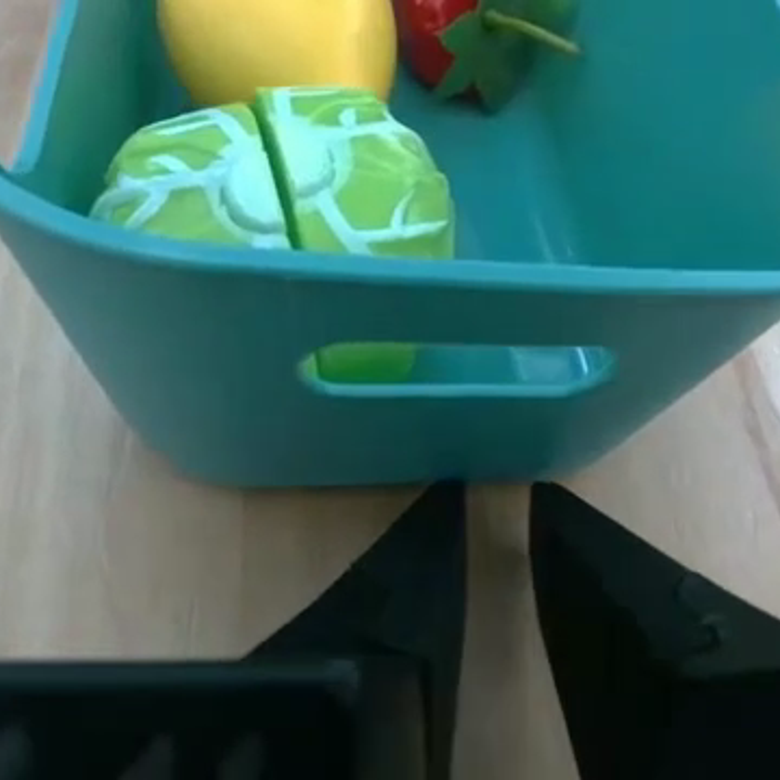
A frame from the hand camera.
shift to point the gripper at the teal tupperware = 31 millimetres to the right, 48 millimetres up
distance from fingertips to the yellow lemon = 82 millimetres
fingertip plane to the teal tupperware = 26 millimetres
